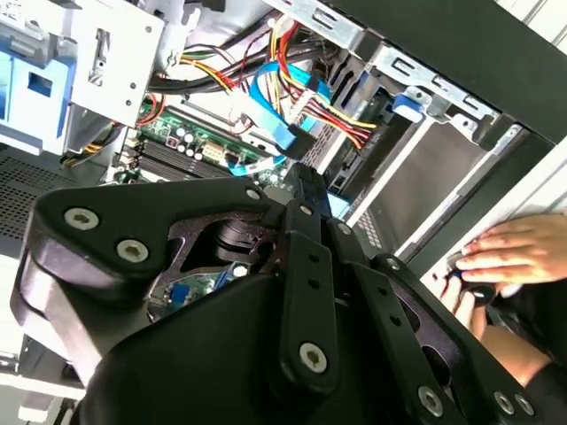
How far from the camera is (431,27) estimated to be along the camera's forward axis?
166mm

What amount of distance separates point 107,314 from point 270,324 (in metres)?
0.033

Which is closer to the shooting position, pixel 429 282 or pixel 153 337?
pixel 153 337

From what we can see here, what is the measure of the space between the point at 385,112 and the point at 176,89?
0.175m

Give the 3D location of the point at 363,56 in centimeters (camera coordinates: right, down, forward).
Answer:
(4.1, -7.9, 17.8)

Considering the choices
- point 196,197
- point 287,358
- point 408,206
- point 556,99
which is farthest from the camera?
point 408,206

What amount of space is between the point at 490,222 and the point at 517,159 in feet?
0.948

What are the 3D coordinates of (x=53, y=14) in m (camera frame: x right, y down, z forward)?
(-0.108, -0.093, 0.163)

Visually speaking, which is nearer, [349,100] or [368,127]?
[368,127]

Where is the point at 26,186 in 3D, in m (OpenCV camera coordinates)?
(-0.237, -0.023, 0.321)

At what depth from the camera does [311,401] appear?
60 mm

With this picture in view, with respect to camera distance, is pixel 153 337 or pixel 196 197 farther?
pixel 196 197

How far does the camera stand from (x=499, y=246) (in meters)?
0.441

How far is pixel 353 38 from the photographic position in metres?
0.173

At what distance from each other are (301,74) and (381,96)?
5.7cm

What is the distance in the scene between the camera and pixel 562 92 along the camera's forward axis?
0.186 m

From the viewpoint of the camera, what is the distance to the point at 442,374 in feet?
0.319

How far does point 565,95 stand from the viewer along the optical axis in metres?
0.186

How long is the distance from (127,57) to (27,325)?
0.485ft

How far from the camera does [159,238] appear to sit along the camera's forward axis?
7.7cm

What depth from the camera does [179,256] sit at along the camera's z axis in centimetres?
9.8

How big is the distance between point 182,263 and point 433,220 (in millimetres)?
191

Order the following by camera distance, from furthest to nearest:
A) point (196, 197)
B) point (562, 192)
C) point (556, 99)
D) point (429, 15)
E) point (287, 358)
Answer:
point (562, 192), point (556, 99), point (429, 15), point (196, 197), point (287, 358)
